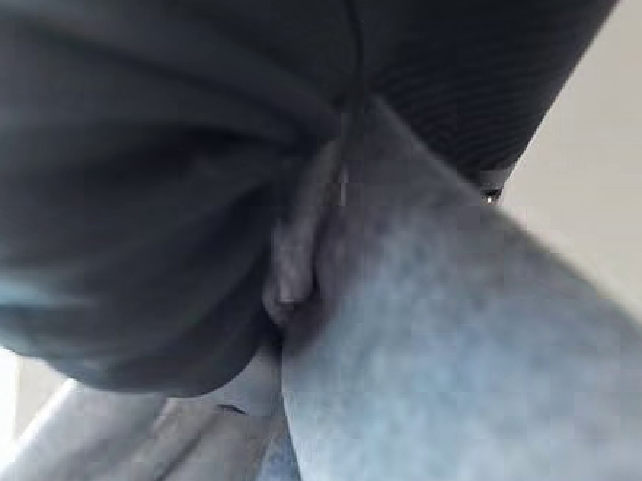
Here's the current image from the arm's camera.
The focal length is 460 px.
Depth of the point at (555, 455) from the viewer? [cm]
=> The camera is separated from the point at (555, 455) by 5.9 cm.
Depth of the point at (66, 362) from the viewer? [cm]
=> The camera is separated from the point at (66, 362) by 8.4 cm.
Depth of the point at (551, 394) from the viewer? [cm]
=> The camera is separated from the point at (551, 394) by 6.3 cm.
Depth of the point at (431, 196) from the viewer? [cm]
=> The camera is separated from the point at (431, 196) by 8.5 cm.
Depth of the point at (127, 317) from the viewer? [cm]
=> The camera is separated from the point at (127, 317) by 7.7 cm.
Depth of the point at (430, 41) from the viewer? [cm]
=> The camera is separated from the point at (430, 41) by 7.8 cm.
